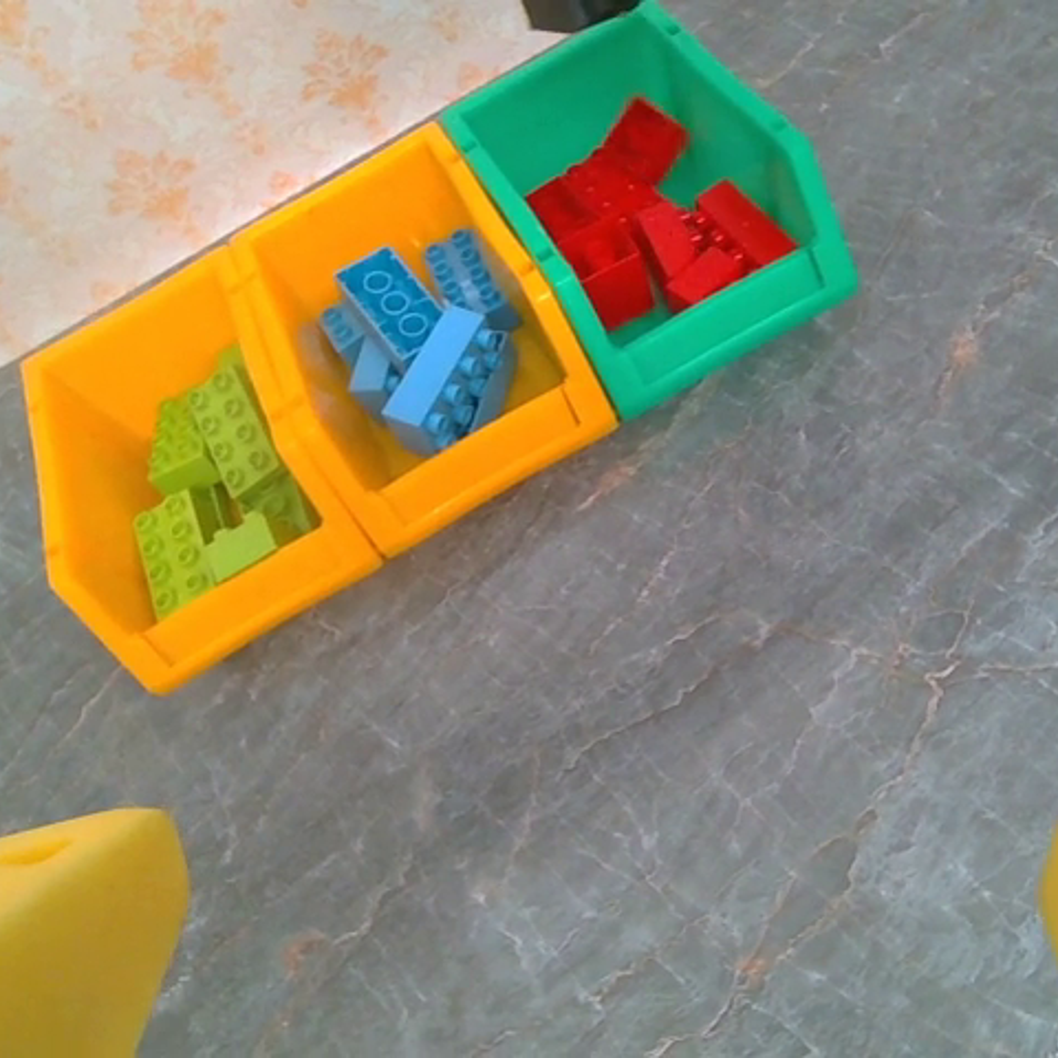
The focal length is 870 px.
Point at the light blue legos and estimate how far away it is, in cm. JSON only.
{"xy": [424, 344], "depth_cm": 40.3}
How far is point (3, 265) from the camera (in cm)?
54.1
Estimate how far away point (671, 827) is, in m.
0.329
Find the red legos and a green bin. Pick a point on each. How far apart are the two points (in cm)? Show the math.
Red legos: pixel (642, 212), depth ≈ 42.0 cm
Green bin: pixel (732, 353), depth ≈ 38.1 cm
Offset across the image ≈ 8.5 cm
Depth offset = 42.0 − 38.1 = 3.9 cm
Straight-line distance = √(offset across the image² + depth offset²) = √(8.5² + 3.9²) = 9.4 cm
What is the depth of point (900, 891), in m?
0.300
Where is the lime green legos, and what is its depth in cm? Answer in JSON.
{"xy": [212, 477], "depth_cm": 43.7}
